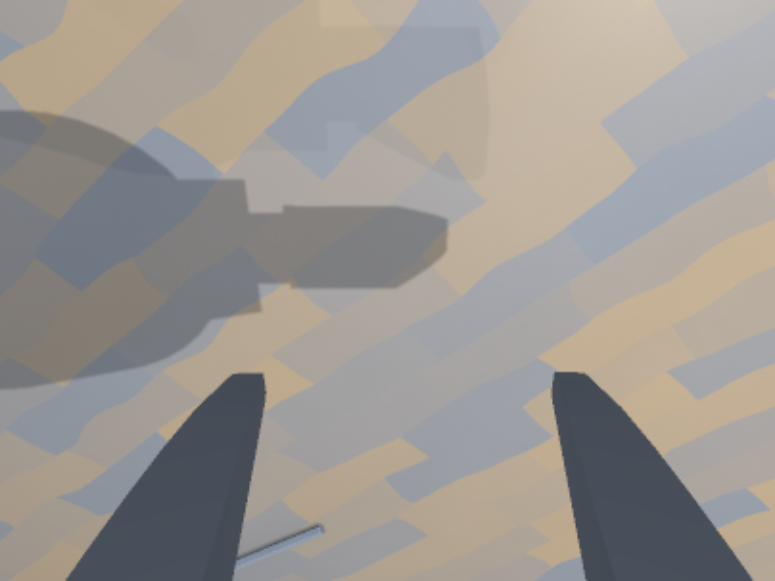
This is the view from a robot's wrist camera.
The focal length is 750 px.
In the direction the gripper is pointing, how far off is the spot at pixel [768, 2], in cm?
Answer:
6.2 cm from the fingertips.
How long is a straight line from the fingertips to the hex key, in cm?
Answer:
That's about 18.2 cm.
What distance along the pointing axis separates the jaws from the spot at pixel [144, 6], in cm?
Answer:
It's 6.3 cm.
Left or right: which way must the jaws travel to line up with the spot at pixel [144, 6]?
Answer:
It's left for the spot at pixel [144, 6].
